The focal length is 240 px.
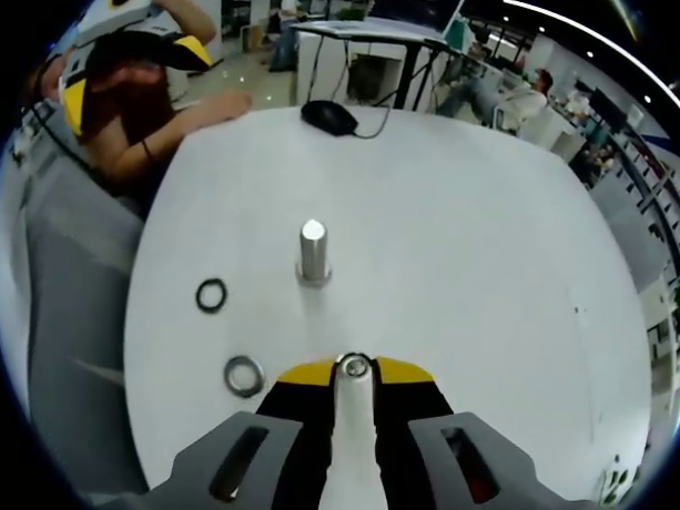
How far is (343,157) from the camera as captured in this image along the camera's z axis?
312 mm

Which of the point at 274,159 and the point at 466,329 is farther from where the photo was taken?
the point at 274,159

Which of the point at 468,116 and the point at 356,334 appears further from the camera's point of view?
the point at 468,116

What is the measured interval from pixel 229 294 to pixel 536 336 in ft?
1.13

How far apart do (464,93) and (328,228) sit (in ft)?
7.11

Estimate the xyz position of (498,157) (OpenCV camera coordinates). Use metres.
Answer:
(0.339, -0.211, 0.391)

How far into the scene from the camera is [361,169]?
0.30 metres

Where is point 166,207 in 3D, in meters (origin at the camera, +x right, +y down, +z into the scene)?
(-0.228, -0.062, 0.244)

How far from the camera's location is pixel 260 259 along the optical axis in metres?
0.22

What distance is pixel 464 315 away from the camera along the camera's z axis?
20.7 cm

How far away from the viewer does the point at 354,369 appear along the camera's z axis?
4.75 inches

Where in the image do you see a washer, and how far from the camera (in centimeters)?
(231, 383), 15.8 centimeters

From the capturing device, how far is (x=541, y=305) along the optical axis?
219 millimetres

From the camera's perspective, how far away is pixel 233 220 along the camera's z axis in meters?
0.24

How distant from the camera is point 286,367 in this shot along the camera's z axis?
0.564 feet

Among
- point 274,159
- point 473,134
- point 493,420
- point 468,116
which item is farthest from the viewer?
point 468,116

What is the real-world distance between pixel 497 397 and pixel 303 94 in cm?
228.7

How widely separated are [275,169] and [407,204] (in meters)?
0.18
